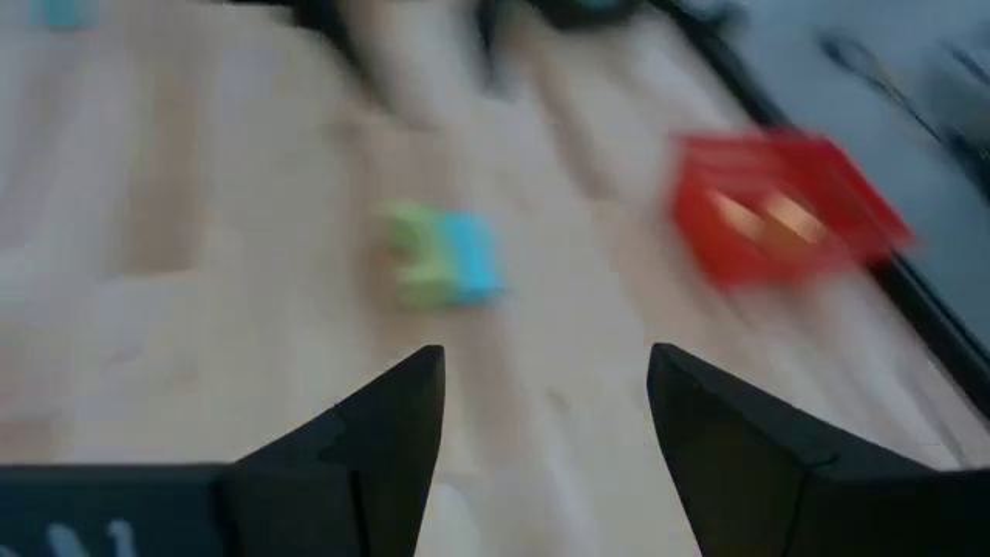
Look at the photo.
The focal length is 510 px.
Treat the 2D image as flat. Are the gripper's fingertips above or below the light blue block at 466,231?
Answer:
Below
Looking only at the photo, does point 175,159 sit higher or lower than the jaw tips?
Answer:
Higher
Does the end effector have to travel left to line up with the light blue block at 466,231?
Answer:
Yes
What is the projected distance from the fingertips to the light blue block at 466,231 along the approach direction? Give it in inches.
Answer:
9 inches
